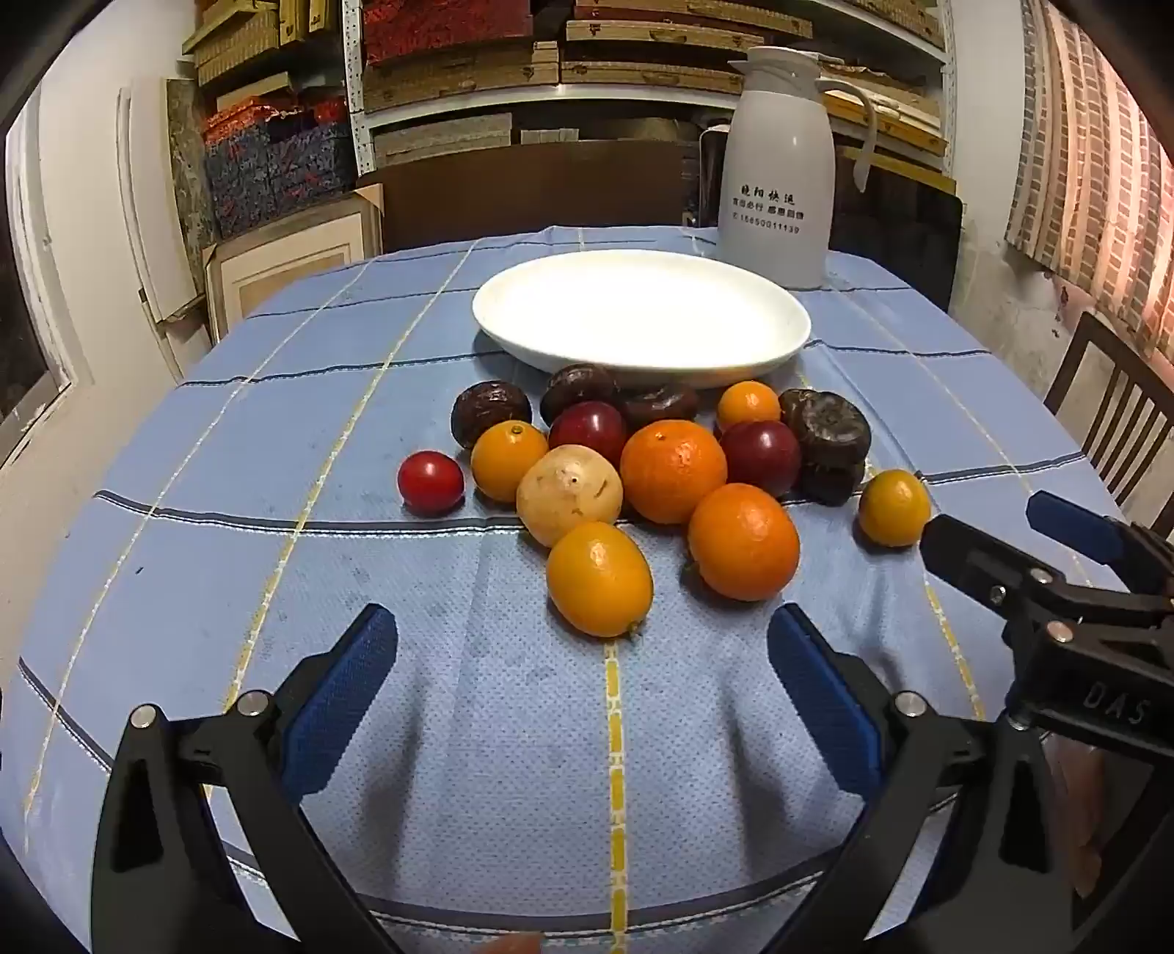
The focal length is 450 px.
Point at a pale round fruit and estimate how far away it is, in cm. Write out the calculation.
Position in the image: (569, 494)
Edges: (516, 512), (617, 472)
Apparent size = √((617 − 516)² + (512 − 472)²) = 109 px
True size ≈ 4.3 cm
Depth = focal length × true size / apparent size = 450 × 4.3 / 109 = 17.8 cm
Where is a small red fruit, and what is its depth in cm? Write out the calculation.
Position in the image: (431, 481)
Edges: (431, 450), (431, 516)
Apparent size = 516 − 450 = 66 px
True size ≈ 3.0 cm
Depth = focal length × true size / apparent size = 450 × 3.0 / 66 = 20.5 cm
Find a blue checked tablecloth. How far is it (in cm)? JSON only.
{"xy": [219, 514], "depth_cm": 21.2}
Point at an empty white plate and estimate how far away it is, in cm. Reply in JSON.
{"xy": [642, 315], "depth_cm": 36.2}
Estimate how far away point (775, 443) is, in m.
0.189
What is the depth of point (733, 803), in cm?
11.2
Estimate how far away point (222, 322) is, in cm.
103.1
